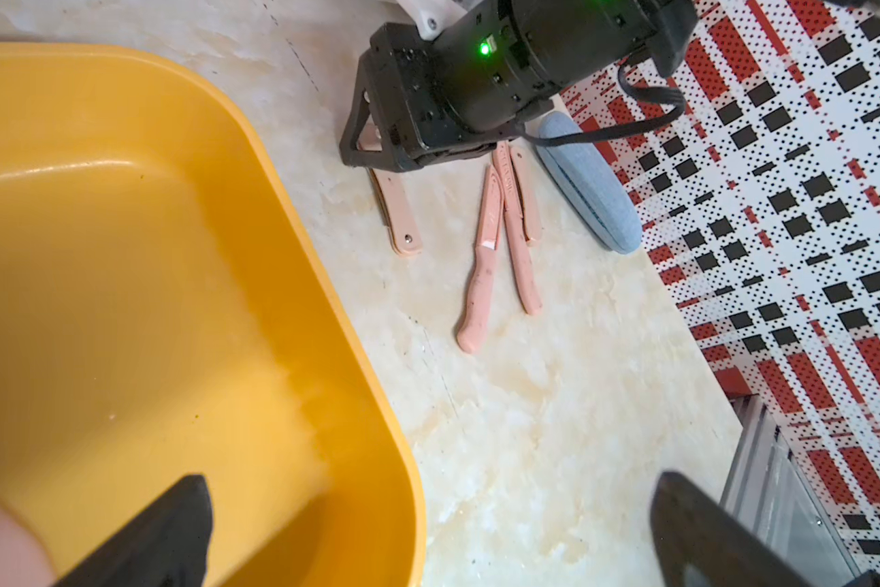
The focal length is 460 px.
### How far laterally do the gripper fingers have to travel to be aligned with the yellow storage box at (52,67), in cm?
14.5 cm left

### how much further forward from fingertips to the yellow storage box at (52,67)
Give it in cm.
Roughly 12.4 cm

